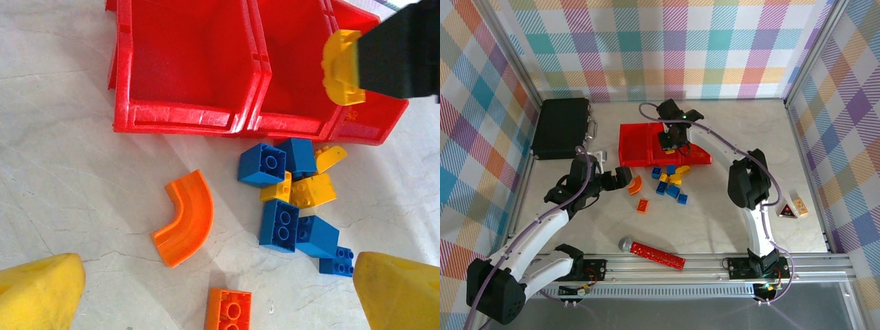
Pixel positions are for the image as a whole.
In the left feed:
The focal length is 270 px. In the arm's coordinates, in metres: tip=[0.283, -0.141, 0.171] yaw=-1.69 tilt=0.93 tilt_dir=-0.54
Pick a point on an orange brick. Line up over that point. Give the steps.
Orange brick: pixel (230, 313)
Where the gripper would land: (128, 268)
Error right in the image ~ 0.084 m
Error up in the image ~ -0.036 m
Image right, in the arm's axes = (cos(yaw), sin(yaw)) = (cos(-1.69), sin(-1.69)) = (-0.119, -0.993)
Image up, in the arm's axes = (-sin(yaw), cos(yaw)) = (0.993, -0.119)
Move = error right * image right + error up * image up = 0.084 * (-0.119, -0.993) + (-0.036) * (0.993, -0.119) = (-0.046, -0.079) m
Goal = tip + move = (0.283, -0.141) + (-0.046, -0.079) = (0.237, -0.220) m
Distance to move = sqrt((-0.046)**2 + (-0.079)**2) = 0.091 m
Already lined up (within 0.02 m)? 0.091 >= 0.02, so no
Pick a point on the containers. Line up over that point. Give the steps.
Containers: pixel (185, 63)
Where the gripper would land: (128, 268)
Error right in the image ~ 0.037 m
Error up in the image ~ 0.214 m
Image right, in the arm's axes = (cos(yaw), sin(yaw)) = (cos(-1.69), sin(-1.69)) = (-0.119, -0.993)
Image up, in the arm's axes = (-sin(yaw), cos(yaw)) = (0.993, -0.119)
Move = error right * image right + error up * image up = 0.037 * (-0.119, -0.993) + 0.214 * (0.993, -0.119) = (0.208, -0.062) m
Goal = tip + move = (0.283, -0.141) + (0.208, -0.062) = (0.491, -0.203) m
Distance to move = sqrt(0.208**2 + (-0.062)**2) = 0.217 m
Already lined up (within 0.02 m)? 0.217 >= 0.02, so no
